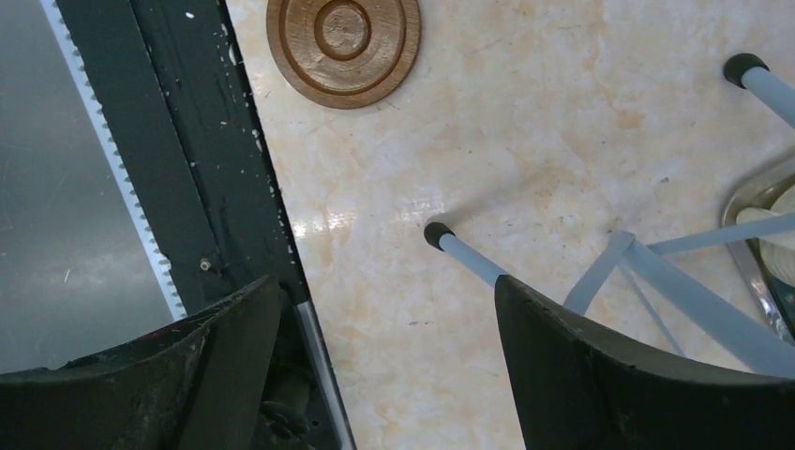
> Relative to the hand, does the silver tray at column 757, row 191 fall on the left or right? Answer in JSON.
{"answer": "right"}
> I need the approach-axis distance from the fingertips to the silver tray at column 757, row 191. Report lengths in cm. Roughly is fine. Answer in JSON.
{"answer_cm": 14}
